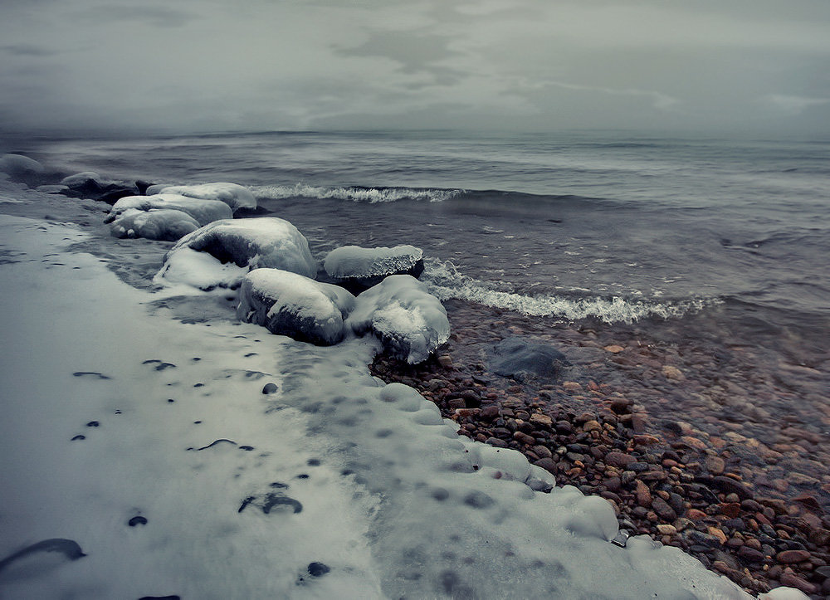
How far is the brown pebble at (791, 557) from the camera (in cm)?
189.5
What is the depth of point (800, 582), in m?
1.784
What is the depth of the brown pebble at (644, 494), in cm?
218.6
